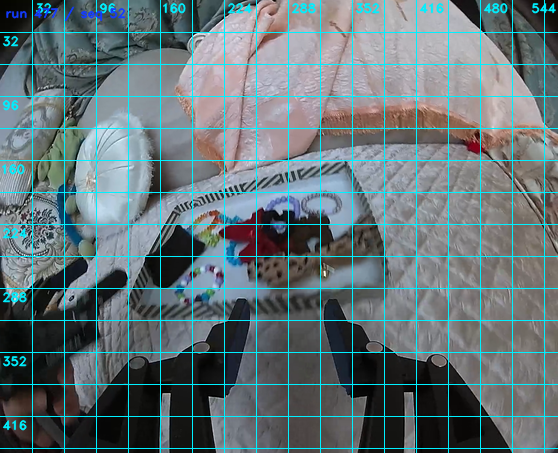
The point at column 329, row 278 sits 22 cm from the camera.
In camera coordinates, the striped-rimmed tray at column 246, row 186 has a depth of 37 cm.
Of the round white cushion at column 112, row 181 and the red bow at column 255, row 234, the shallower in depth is the red bow.
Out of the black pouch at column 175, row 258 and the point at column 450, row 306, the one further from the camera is the black pouch at column 175, row 258.
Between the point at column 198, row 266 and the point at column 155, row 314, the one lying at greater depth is the point at column 198, row 266.
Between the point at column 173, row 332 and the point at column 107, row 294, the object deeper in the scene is the point at column 173, row 332.
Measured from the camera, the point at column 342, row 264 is 22 cm away.
